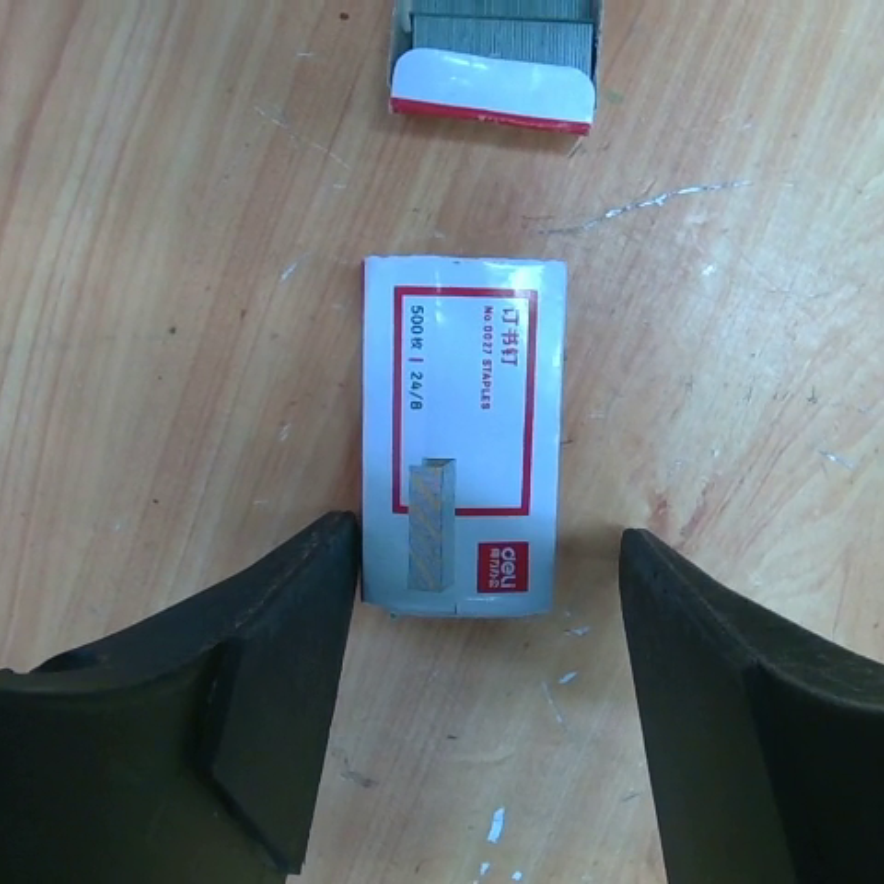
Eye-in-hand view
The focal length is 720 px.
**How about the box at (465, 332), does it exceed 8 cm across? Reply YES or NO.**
NO

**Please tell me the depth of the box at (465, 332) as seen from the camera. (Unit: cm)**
~13 cm

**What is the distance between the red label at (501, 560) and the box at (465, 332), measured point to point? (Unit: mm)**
~44 mm

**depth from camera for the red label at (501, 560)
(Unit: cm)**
~14 cm

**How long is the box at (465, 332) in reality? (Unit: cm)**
~7 cm

